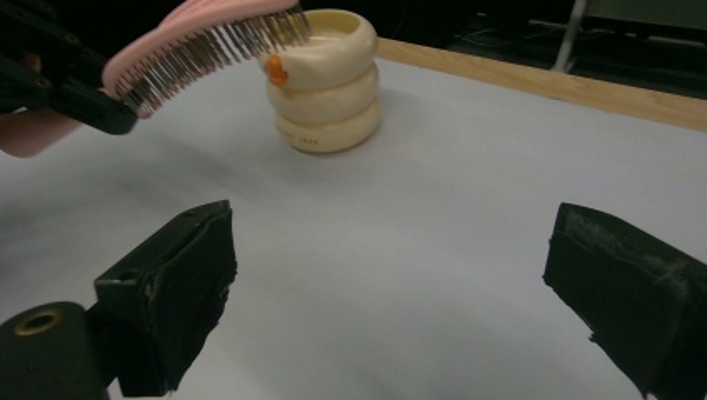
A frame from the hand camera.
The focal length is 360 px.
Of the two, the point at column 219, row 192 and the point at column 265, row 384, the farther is the point at column 219, row 192.
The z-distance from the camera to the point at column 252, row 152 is 0.35 m.
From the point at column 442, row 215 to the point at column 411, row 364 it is 0.11 m.
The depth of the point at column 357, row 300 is 0.23 m.
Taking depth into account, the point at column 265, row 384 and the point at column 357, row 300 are 0.07 m apart.
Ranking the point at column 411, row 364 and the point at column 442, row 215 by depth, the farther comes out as the point at column 442, row 215.
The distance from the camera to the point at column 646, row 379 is 0.06 m.
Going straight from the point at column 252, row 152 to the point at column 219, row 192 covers 0.06 m.
